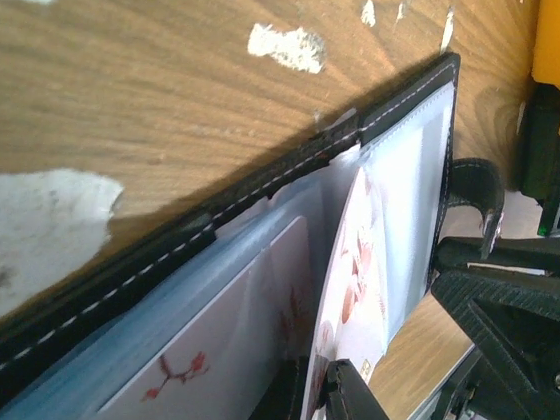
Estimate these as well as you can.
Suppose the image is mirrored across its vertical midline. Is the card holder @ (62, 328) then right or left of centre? Right.
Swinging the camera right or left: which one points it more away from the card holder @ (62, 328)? Right.
